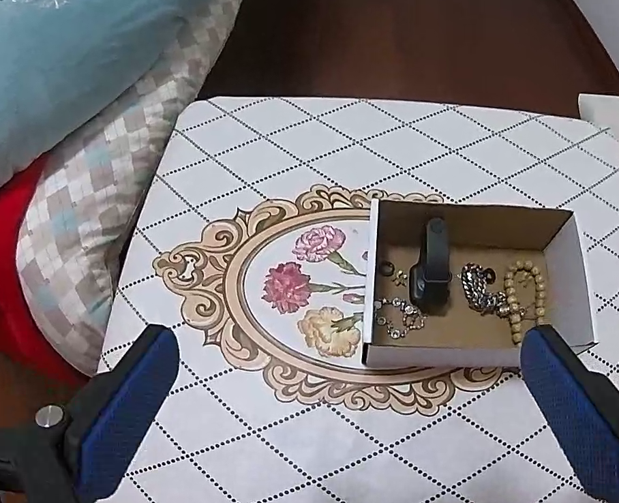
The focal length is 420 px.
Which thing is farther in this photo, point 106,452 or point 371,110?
point 371,110

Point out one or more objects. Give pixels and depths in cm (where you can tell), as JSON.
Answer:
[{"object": "sparkly chain bracelet", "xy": [399, 319]}, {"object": "cream bead necklace", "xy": [525, 295]}, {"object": "open cardboard box", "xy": [569, 275], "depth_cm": 30.0}, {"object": "blue quilt", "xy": [37, 16], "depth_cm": 35.1}, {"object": "table", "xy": [317, 479], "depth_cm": 29.3}, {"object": "black wristband", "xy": [429, 268], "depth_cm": 31.3}]

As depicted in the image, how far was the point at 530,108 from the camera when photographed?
1015mm

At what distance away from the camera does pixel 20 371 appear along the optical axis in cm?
78.7

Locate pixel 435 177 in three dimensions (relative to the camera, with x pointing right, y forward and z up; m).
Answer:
(0.127, 0.406, 0.074)

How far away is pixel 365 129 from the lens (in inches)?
17.43

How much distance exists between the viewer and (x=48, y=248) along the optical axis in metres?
0.38

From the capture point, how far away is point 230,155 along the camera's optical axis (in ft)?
1.45

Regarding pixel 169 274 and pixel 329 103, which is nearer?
pixel 169 274

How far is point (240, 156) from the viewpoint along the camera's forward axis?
440mm

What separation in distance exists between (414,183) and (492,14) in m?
1.26

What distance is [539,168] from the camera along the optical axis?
400 millimetres

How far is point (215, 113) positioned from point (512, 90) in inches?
37.68

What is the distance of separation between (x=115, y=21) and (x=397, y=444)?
527 mm

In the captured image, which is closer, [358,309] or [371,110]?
[358,309]

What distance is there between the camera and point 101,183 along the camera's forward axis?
42.7 cm

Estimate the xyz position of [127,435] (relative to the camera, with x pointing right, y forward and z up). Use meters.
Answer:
(-0.042, 0.084, -0.043)

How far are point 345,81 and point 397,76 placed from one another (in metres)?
0.15
